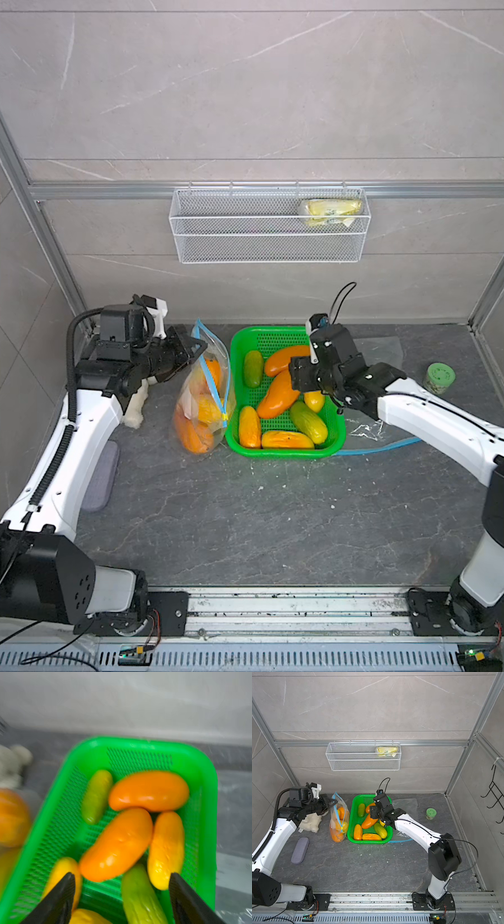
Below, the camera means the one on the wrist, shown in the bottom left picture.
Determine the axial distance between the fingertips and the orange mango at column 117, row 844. 106 mm
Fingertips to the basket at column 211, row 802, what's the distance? 161 mm
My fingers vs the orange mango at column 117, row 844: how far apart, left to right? left: 12 mm
